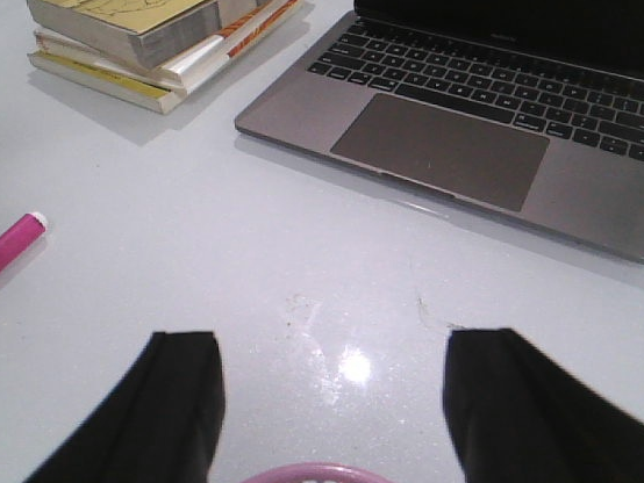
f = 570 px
Between point (130, 419) and point (66, 170), which is nearer the lens?
Options: point (130, 419) | point (66, 170)
Answer:
point (130, 419)
If you stretched a string from point (166, 480) straight to point (66, 170), how long would it be?
Options: 23.6 in | 6.2 in | 9.6 in | 15.1 in
Answer:
15.1 in
depth check: point (166, 480) beyond point (494, 159)?
Options: Yes | No
Answer:
No
At what distance from the camera does point (102, 142) appear?
Options: 8.5 in | 17.1 in
Answer:
17.1 in
Tell me how far into the scene point (166, 41) sits, measured from the camera.
Options: 72.4 in | 34.9 in | 8.1 in | 16.9 in
Answer:
16.9 in
Estimate the camera's range to point (134, 159).
Options: 7.9 in | 16.5 in
Answer:
16.5 in
